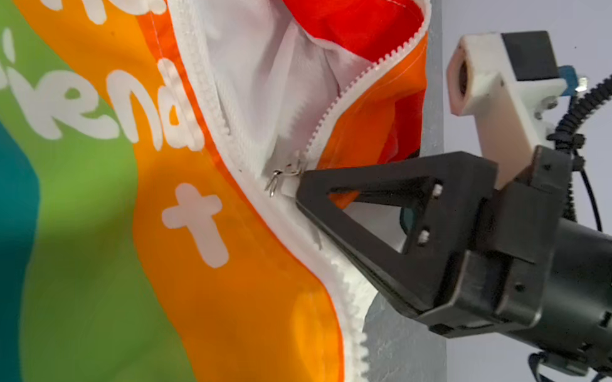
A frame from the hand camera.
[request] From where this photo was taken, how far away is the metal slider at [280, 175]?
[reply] 20.5 cm
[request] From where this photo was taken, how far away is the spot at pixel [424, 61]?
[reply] 22.2 cm
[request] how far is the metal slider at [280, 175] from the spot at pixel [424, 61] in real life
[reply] 9.3 cm
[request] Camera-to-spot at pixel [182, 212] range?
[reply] 14.9 cm
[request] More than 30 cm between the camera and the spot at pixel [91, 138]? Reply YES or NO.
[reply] NO
